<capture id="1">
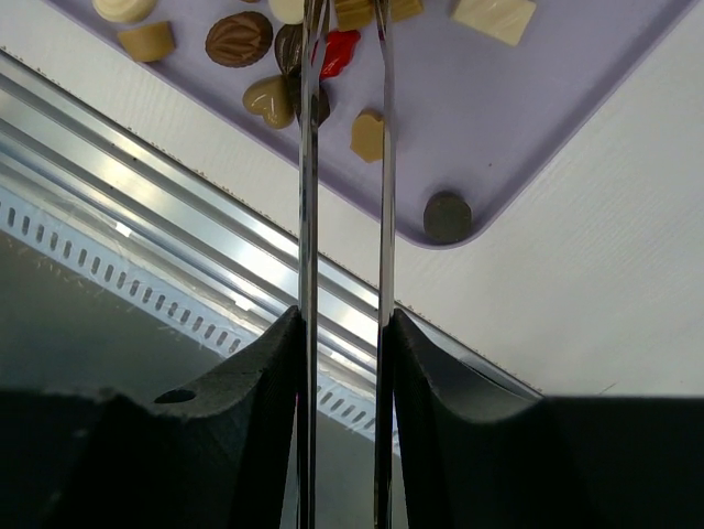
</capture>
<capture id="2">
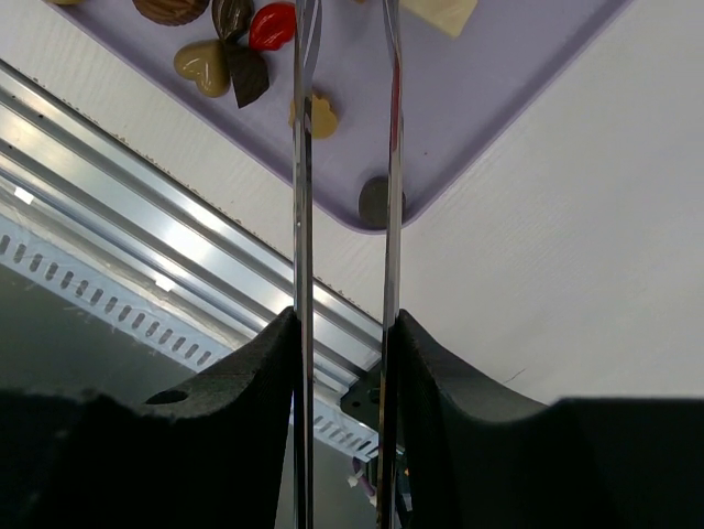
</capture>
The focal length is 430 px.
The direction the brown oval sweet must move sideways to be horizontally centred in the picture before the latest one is right.
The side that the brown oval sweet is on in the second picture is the left.
